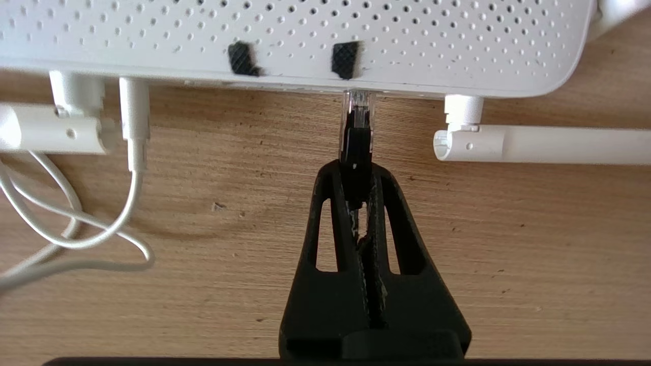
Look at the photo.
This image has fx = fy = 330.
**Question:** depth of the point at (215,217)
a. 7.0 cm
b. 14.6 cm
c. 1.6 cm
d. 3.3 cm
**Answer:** b.

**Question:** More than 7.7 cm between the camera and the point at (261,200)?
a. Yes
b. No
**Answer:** a.

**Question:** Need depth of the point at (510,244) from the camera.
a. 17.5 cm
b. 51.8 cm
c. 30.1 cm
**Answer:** a.

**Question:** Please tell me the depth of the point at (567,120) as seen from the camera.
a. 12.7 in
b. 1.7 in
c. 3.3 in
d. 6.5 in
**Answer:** d.

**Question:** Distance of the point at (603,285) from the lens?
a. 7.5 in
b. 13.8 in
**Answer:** a.

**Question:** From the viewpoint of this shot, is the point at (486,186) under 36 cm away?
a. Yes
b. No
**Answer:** a.

